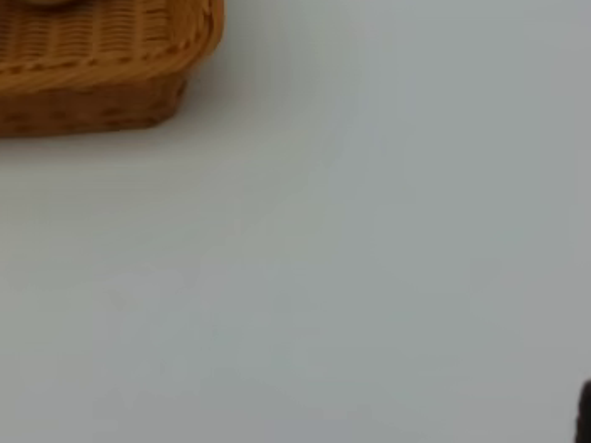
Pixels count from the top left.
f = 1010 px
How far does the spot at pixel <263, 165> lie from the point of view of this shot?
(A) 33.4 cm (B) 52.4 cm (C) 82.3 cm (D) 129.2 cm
B
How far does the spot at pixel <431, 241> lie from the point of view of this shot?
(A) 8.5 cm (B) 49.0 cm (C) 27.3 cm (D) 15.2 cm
B
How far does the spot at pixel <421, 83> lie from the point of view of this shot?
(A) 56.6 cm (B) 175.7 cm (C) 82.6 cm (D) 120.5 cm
A
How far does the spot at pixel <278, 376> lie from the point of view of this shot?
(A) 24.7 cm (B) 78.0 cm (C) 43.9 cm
C
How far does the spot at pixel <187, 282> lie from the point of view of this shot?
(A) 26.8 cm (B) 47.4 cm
B
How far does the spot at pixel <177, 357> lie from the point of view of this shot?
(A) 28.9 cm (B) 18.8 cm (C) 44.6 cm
C
